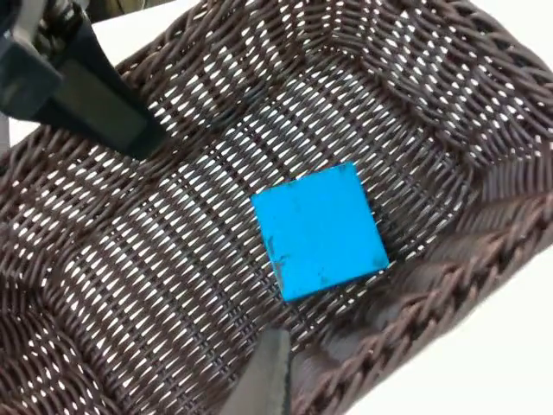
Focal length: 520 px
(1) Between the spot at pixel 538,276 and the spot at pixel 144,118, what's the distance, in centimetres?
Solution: 36.5 cm
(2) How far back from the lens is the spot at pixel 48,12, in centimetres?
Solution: 23.4 cm
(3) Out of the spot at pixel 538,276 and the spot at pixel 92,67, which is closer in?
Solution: The spot at pixel 92,67
